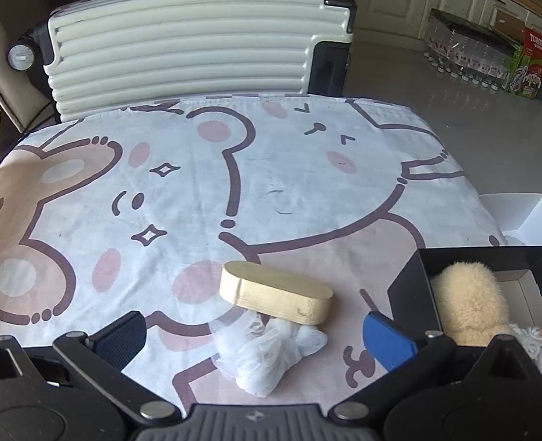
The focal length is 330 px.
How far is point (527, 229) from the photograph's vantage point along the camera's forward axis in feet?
1.861

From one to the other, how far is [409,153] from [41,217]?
1.645ft

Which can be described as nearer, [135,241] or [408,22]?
[135,241]

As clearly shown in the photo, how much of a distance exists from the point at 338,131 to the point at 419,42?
48.12 inches

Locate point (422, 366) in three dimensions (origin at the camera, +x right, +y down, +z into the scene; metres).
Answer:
(0.041, 0.038, 0.075)

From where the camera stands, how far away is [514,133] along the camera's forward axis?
3.053 ft

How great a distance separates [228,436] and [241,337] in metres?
0.172

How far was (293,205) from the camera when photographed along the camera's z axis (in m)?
0.357

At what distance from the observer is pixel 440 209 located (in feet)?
1.225

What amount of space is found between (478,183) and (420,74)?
632 millimetres

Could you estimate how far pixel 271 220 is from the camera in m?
0.340

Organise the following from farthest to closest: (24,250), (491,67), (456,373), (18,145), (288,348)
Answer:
(491,67)
(18,145)
(24,250)
(288,348)
(456,373)

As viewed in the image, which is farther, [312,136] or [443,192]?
[312,136]

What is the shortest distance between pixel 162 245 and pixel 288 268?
12.5 cm

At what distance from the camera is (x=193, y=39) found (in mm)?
411

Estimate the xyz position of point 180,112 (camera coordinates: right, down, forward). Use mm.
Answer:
(-131, -161, 453)

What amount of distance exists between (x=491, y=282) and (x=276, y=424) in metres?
0.236

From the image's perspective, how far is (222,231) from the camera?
0.328 metres

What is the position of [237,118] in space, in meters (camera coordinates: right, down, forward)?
(-0.047, -0.147, 0.454)

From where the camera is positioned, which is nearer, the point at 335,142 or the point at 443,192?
the point at 443,192

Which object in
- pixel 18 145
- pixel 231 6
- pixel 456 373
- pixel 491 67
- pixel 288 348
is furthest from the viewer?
pixel 491 67

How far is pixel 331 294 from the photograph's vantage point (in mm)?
256

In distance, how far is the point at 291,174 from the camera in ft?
1.279
